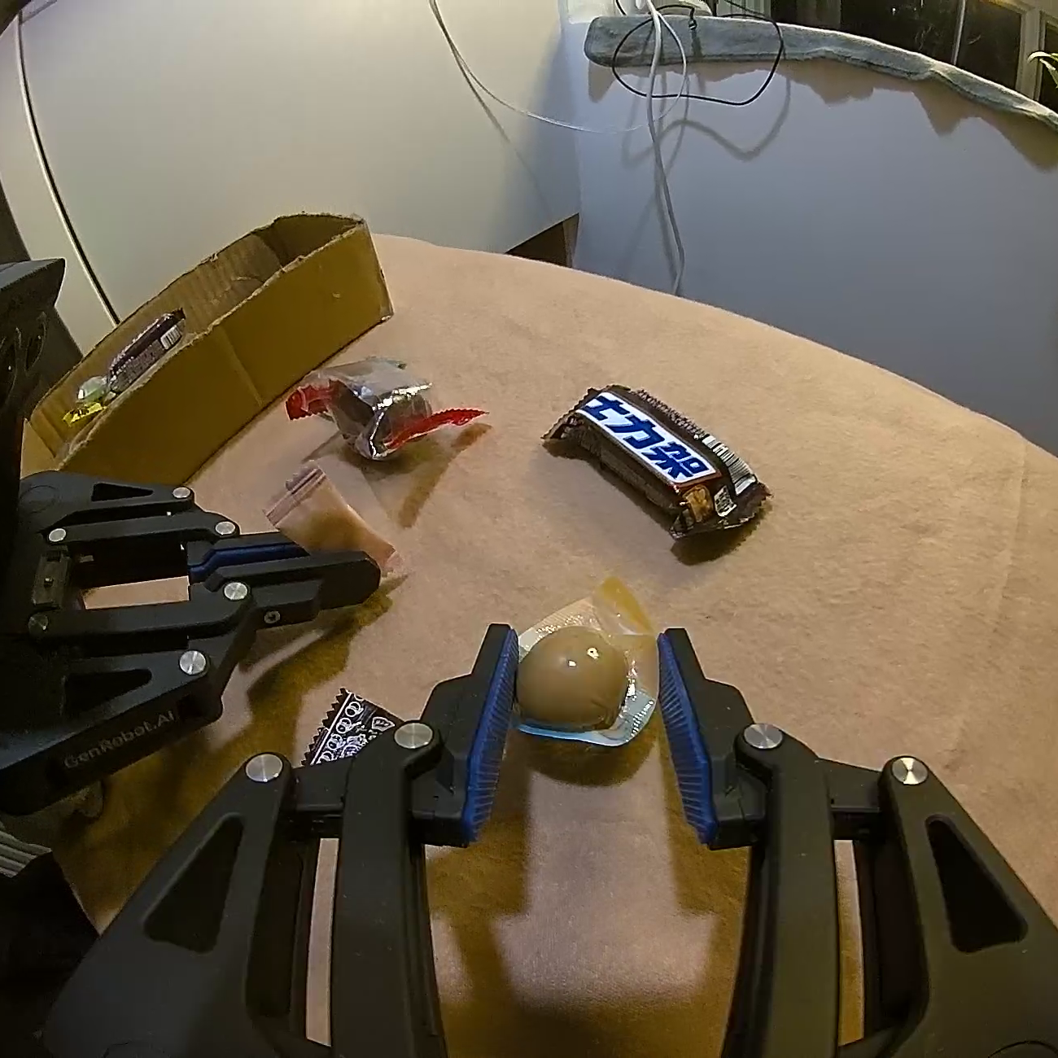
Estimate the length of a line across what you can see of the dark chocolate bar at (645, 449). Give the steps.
Real span ≈ 7.2 cm
Opposite edges: (580, 401), (743, 522)
Span in the image = √((743 − 580)² + (522 − 401)²) = 203 px
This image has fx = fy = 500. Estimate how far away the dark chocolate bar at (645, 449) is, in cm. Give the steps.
Depth = focal length × real span ÷ span in the image = 500 × 7.2 ÷ 203 = 17.7 cm
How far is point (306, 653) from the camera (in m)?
0.147
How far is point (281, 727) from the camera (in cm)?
13.0
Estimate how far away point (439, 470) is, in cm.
19.1
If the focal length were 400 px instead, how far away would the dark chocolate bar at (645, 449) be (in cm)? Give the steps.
Depth = focal length × real span ÷ span in the image = 400 × 7.2 ÷ 203 = 14.2 cm
